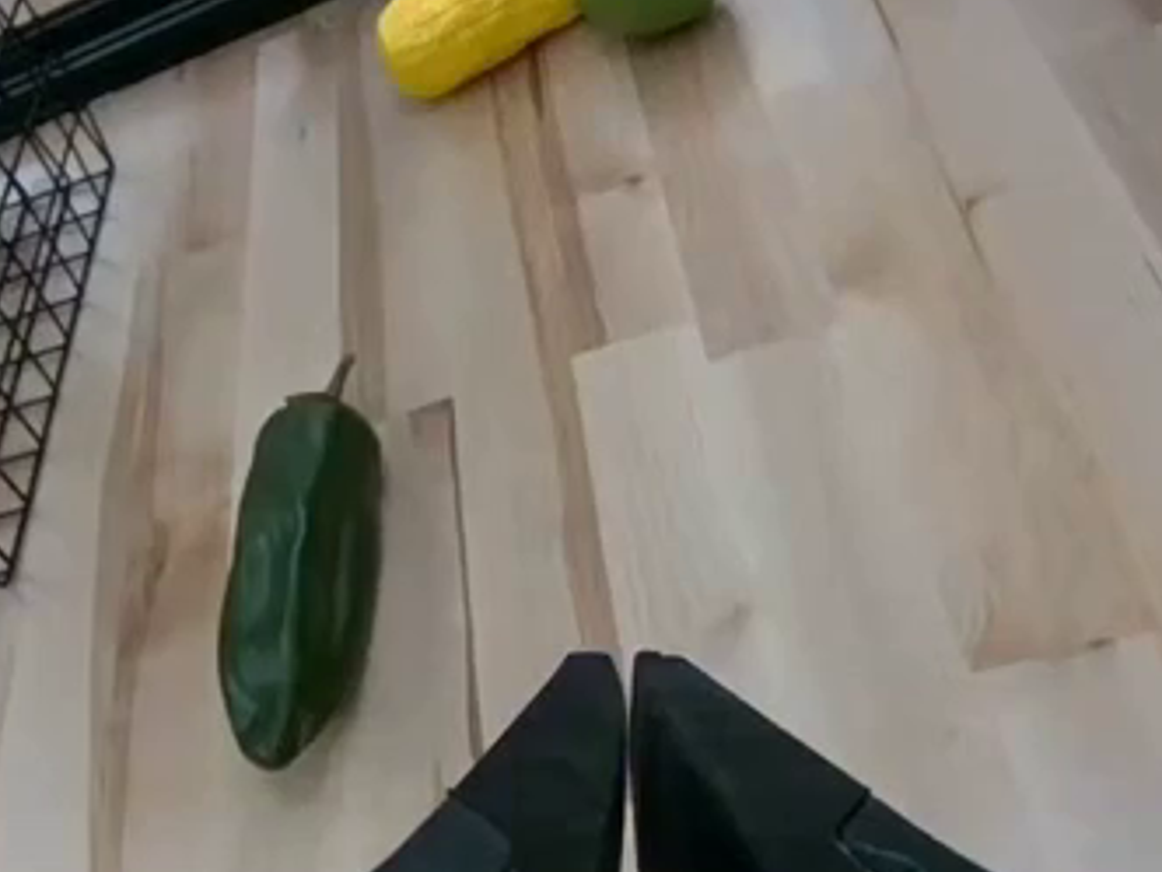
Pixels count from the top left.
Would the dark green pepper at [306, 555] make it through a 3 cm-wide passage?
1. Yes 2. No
2
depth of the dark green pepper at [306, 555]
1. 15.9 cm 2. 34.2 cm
2
